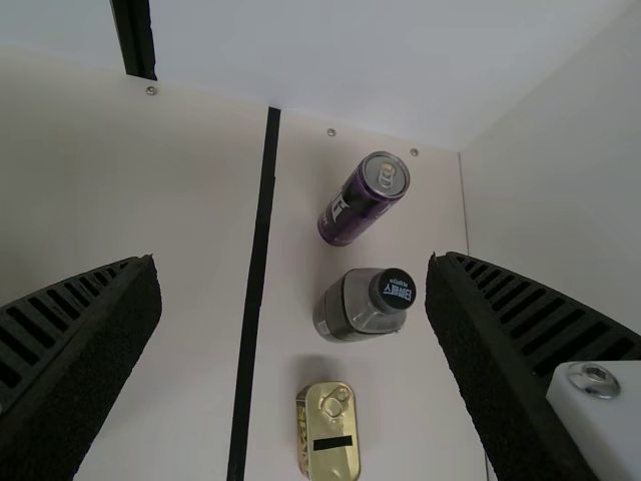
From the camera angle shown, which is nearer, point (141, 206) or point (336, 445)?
point (336, 445)

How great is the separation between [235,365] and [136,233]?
0.19 metres

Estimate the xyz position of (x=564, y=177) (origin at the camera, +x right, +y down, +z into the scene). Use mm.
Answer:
(281, -72, 451)

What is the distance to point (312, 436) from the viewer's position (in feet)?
1.31

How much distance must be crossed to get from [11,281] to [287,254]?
29.8cm

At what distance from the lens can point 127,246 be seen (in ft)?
1.48

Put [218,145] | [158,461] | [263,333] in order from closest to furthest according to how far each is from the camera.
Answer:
[158,461] < [263,333] < [218,145]

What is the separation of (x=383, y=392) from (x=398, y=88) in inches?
15.62

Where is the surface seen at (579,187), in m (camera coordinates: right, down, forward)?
(0.284, -0.057, 0.429)

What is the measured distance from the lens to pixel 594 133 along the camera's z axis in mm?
420

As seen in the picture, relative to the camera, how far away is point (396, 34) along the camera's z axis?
452mm

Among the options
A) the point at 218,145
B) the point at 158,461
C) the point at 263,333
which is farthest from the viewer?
the point at 218,145

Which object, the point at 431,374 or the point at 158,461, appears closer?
the point at 158,461

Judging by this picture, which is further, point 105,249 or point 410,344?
point 410,344

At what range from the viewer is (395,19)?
0.43 m

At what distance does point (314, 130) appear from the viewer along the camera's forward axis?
0.59m

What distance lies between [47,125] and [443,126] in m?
0.54

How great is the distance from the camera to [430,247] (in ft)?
1.90

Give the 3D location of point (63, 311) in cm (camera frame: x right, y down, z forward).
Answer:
(-5.2, 1.4, 7.8)

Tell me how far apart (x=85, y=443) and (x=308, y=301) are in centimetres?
42.5

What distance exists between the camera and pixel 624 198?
14.94 inches

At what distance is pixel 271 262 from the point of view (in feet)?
1.63

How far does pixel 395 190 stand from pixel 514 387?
1.150 feet
